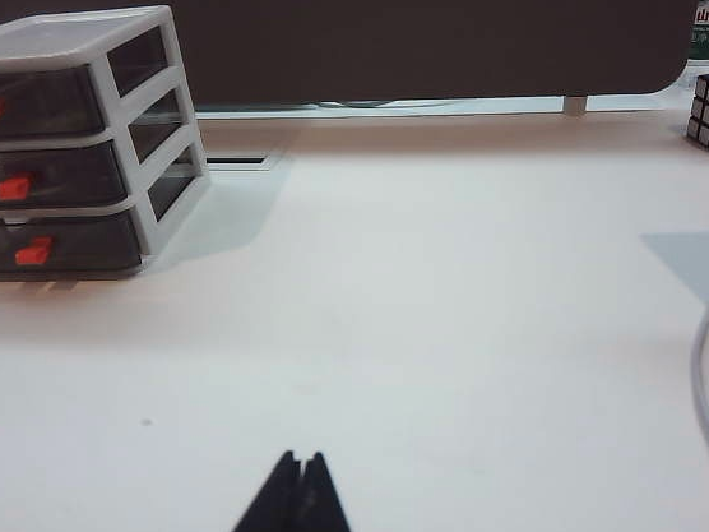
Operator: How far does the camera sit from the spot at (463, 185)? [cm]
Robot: I'd estimate 51.6 centimeters.
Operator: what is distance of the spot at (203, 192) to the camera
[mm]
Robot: 541 millimeters from the camera.
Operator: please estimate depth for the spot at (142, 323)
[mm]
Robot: 379 millimeters.
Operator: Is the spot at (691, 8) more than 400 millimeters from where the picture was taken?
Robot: yes
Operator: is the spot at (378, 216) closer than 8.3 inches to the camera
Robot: no
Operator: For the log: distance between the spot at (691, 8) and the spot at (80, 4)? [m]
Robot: That's roughly 0.641 meters.
